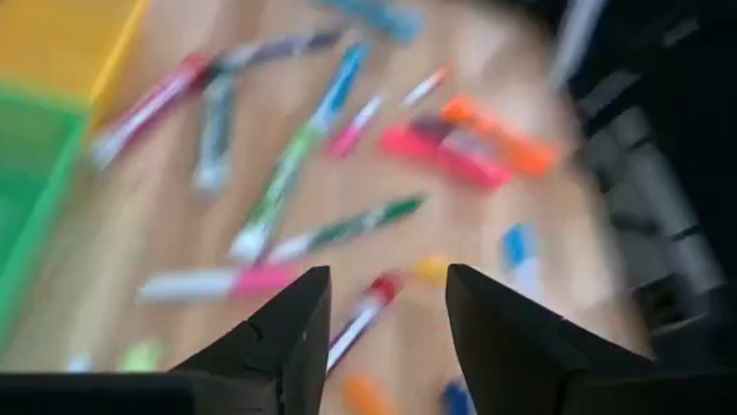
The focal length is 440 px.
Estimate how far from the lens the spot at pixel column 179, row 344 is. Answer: 237 millimetres
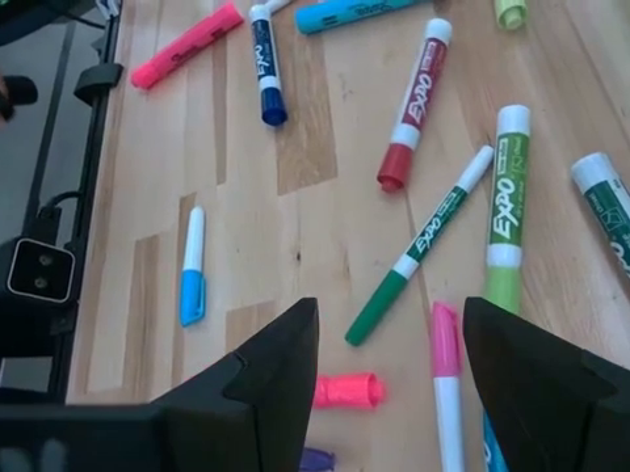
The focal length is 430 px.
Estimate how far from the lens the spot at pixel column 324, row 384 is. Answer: 223 millimetres
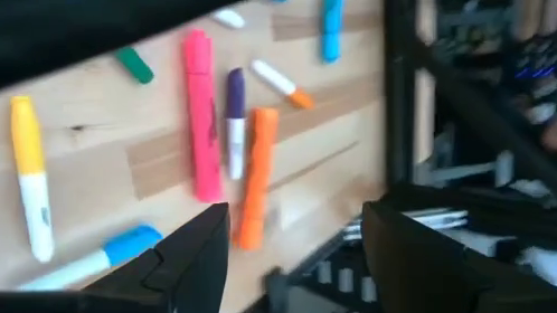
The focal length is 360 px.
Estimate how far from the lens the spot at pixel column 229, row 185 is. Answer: 297 millimetres
